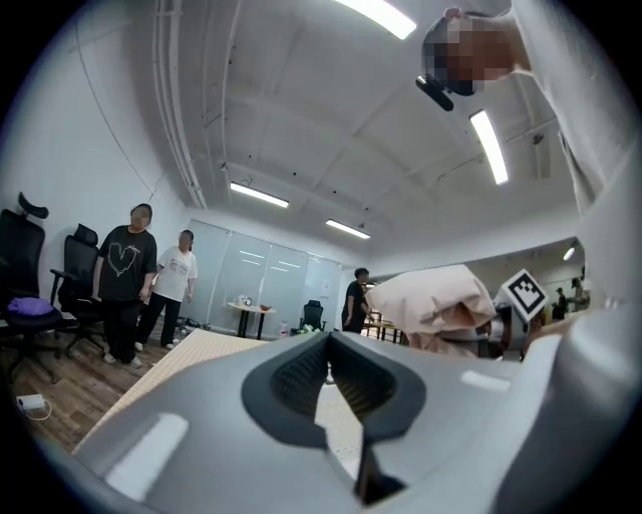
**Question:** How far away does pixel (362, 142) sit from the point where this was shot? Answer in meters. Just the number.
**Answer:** 2.21

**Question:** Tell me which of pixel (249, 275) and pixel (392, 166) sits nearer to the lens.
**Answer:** pixel (392, 166)

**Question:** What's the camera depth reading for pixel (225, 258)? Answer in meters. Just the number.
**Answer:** 3.16

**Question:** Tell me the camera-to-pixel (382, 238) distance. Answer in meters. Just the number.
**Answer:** 4.72

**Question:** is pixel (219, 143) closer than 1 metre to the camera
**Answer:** no

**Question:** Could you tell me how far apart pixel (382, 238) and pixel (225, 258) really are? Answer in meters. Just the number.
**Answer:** 4.54

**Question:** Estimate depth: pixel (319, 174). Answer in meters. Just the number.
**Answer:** 3.08

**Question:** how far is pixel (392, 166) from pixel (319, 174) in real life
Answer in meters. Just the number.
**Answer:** 1.53

